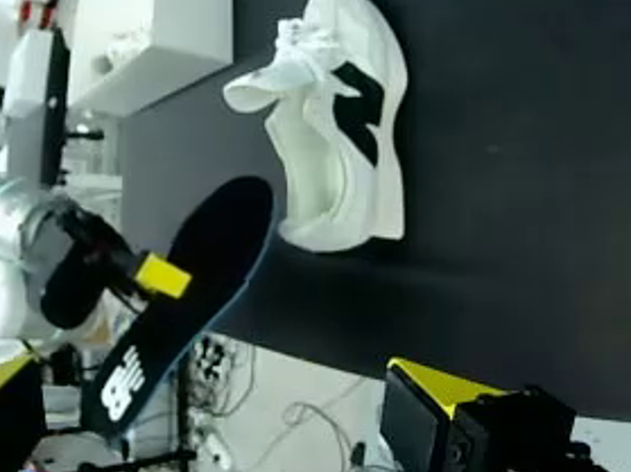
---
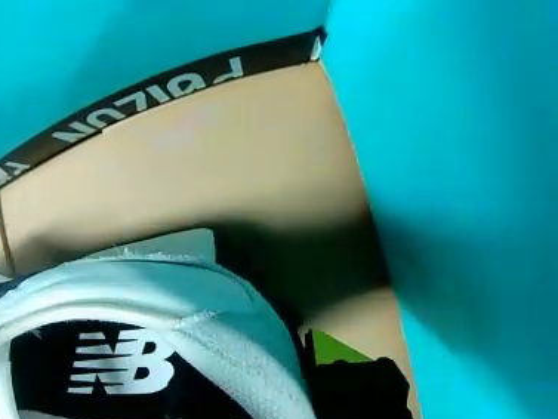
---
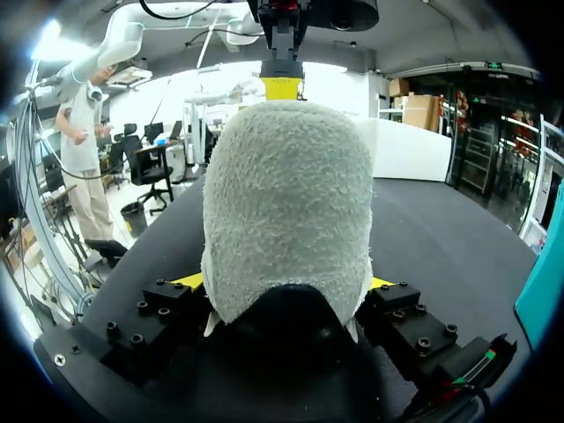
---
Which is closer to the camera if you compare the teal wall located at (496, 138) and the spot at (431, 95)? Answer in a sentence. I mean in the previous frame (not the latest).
Between the teal wall located at (496, 138) and the spot at (431, 95), the one closer to the camera is the teal wall located at (496, 138).
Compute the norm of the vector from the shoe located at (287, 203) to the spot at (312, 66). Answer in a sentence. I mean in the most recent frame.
Between the shoe located at (287, 203) and the spot at (312, 66), the distance is 199.7 inches.
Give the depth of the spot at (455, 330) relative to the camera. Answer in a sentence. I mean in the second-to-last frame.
The photo places the spot at (455, 330) at a depth of 3.9 inches.
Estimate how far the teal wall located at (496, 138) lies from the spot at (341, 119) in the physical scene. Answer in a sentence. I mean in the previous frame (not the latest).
The straight-line distance between the spot at (341, 119) and the teal wall located at (496, 138) is 4.5 inches.
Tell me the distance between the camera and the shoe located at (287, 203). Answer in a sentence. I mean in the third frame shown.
The range from the camera to the shoe located at (287, 203) is 2.3 inches.
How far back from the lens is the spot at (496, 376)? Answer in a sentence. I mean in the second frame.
Seen from the camera, the spot at (496, 376) lies at a depth of 2.8 inches.
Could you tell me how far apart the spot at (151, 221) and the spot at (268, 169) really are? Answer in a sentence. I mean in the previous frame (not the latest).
As the crow flies, the spot at (151, 221) to the spot at (268, 169) is 2.8 inches.
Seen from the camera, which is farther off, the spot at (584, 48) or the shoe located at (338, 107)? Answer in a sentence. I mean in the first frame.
When the spot at (584, 48) and the shoe located at (338, 107) are compared by camera distance, the farther is the shoe located at (338, 107).
